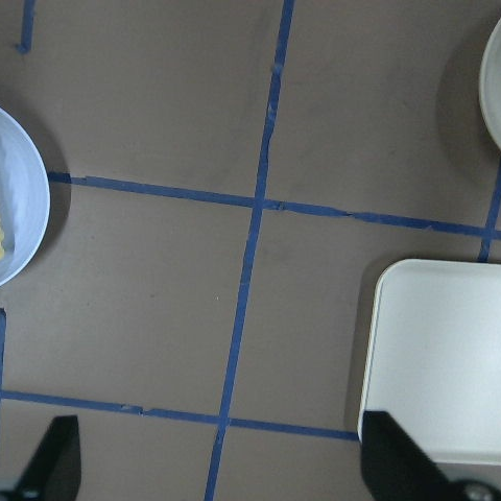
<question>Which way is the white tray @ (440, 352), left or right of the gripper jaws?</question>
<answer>right</answer>
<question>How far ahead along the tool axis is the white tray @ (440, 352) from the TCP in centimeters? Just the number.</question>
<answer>34.3</answer>
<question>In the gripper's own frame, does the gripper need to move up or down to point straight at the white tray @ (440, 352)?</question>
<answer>down</answer>
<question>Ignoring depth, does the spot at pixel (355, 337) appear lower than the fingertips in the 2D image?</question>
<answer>no</answer>
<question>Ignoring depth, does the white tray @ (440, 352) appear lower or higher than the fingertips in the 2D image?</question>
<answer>higher</answer>
